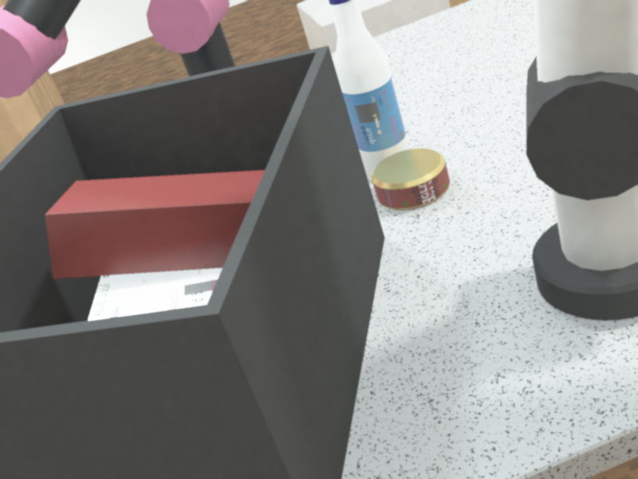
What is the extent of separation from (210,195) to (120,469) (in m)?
0.232

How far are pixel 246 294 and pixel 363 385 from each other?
0.788 feet

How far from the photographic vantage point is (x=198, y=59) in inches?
45.72

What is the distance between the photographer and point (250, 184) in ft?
2.411

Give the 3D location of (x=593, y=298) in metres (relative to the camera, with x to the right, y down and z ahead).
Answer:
(0.223, 0.048, 0.695)

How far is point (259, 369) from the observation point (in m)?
0.522

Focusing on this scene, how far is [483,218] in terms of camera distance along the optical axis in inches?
35.02

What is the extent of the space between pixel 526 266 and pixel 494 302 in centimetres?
5.8

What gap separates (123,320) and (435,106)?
74.2cm

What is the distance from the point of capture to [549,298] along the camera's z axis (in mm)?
734

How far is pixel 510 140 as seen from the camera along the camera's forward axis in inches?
39.90

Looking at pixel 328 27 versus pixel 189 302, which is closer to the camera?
pixel 189 302

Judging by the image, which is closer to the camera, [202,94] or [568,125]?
[568,125]

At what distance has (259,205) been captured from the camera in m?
0.571

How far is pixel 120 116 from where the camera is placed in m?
0.871

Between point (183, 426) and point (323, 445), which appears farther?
point (323, 445)

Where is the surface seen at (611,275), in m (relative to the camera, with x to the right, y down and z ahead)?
(0.239, 0.030, 0.699)
